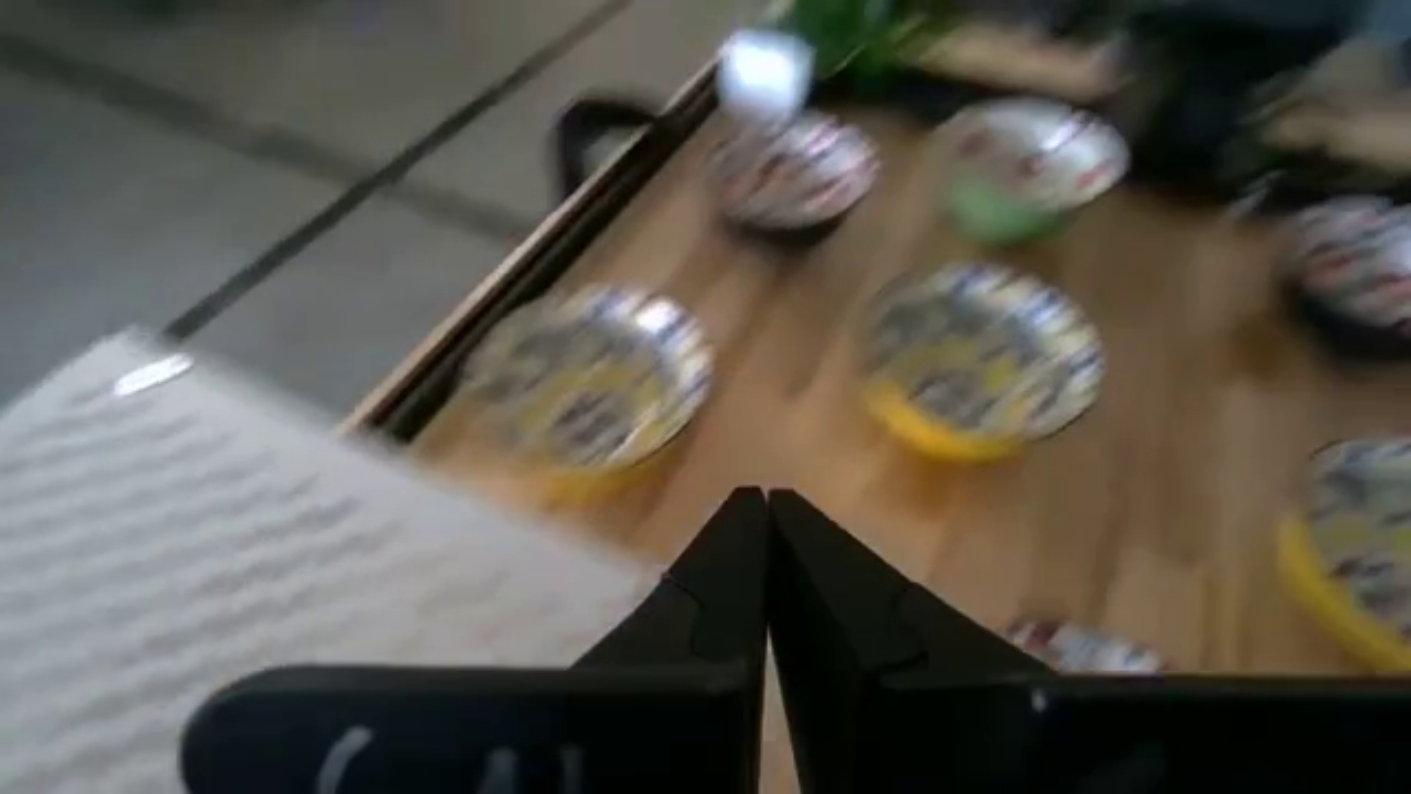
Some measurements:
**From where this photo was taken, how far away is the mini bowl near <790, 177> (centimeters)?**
The camera is 50.2cm from the mini bowl near <790, 177>.

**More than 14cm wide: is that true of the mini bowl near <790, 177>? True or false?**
False

